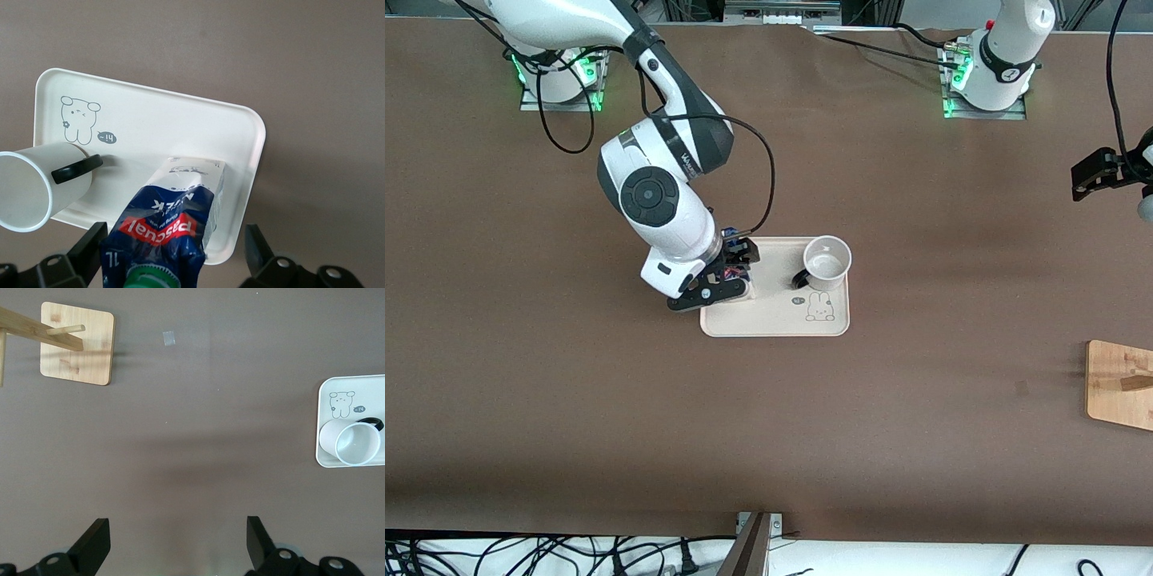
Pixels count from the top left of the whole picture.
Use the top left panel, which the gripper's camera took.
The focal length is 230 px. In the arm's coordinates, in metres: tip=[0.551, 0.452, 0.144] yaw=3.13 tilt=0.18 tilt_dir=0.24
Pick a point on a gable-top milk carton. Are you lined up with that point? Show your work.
Gable-top milk carton: at (174, 224)
Spot straight below the gripper: (178, 229)
Gap right in the image ≈ 0.002 m
Gap up in the image ≈ 0.014 m
Image right, in the arm's axes = (cos(yaw), sin(yaw)) = (cos(3.13), sin(3.13)) = (-1.000, 0.012)
Image up, in the arm's axes = (-sin(yaw), cos(yaw)) = (-0.012, -1.000)
Move = gap right × image right + gap up × image up = 0.002 × (-1.000, 0.012) + 0.014 × (-0.012, -1.000) = (-0.002, -0.014) m
New position = tip + move = (0.551, 0.452) + (-0.002, -0.014) = (0.549, 0.438) m
Length of the move = √((-0.002)² + (-0.014)²) = 0.014 m
Lined up (within 0.02 m)? 0.014 < 0.02, so yes
